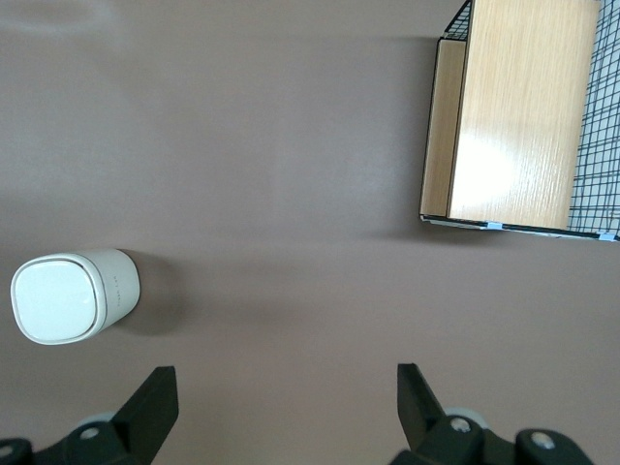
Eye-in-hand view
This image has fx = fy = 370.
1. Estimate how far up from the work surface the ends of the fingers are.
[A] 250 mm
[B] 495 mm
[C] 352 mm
[B]
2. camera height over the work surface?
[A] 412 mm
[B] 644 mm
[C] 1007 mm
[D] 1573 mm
[B]
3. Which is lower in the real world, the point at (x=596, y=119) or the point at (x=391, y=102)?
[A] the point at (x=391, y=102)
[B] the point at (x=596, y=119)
[A]
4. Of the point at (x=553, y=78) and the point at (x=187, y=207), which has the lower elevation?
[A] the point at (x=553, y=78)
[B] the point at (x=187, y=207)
[B]
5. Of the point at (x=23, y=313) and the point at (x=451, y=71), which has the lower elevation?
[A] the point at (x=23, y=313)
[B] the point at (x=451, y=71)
[B]
